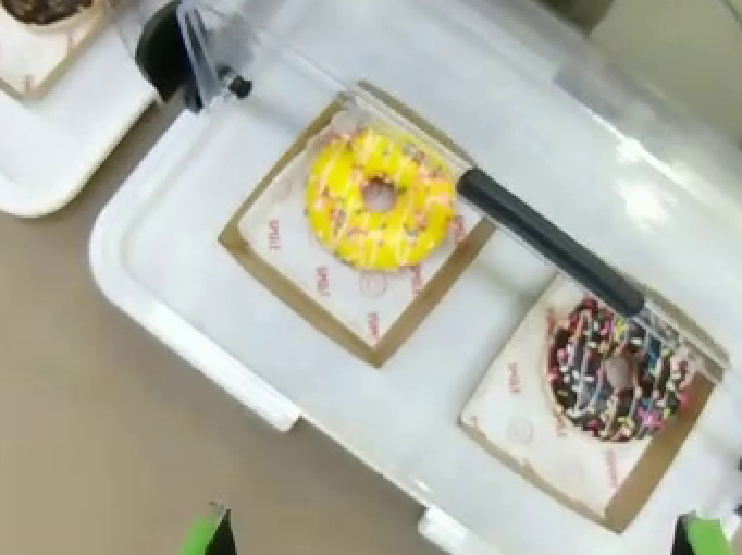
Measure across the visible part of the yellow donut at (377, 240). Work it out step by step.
Real span ≈ 9.2 cm
Edges: (309, 174), (445, 233)
Span in pixels = √((445 - 309)² + (233 - 174)²) = 148 px
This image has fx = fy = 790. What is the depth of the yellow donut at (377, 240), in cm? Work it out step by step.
Depth = focal length × real span / span in pixels = 790 × 9.2 / 148 = 49.1 cm
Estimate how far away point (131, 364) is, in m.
0.490
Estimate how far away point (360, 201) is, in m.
0.483
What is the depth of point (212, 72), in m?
0.447
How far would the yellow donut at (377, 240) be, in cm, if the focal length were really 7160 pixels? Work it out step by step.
Depth = focal length × real span / span in pixels = 7160 × 9.2 / 148 = 445.1 cm
